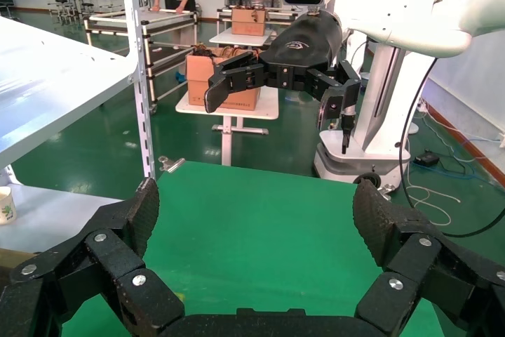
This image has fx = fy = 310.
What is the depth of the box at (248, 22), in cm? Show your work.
Actual size ≈ 27.7 cm
Edge pixels: (232, 21), (265, 23)
Apparent size = √((265 − 232)² + (23 − 21)²) = 33 px
Depth = focal length × actual size / apparent size = 310 × 27.7 / 33 = 260.2 cm
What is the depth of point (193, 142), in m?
2.555
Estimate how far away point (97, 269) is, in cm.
10.2
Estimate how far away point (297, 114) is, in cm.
321.5
